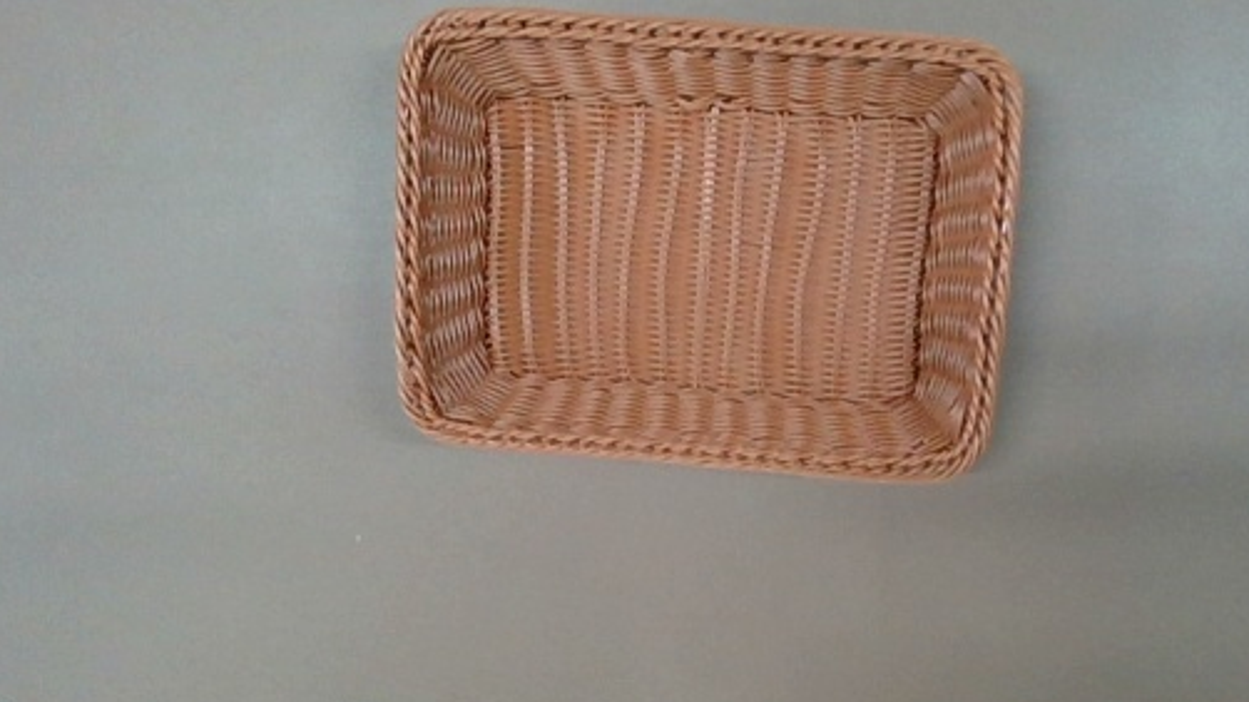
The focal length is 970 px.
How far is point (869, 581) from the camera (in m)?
0.630
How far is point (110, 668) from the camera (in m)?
0.666
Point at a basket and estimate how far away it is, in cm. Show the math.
Location: (717, 245)
Edge pixels: (398, 224), (1009, 265)
Span in pixels = sqrt((1009 - 398)^2 + (265 - 224)^2) = 612 px
Real span ≈ 34.5 cm
Distance = focal length * real span / span in pixels = 970 * 34.5 / 612 = 54.7 cm
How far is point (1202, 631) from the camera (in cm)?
62.5
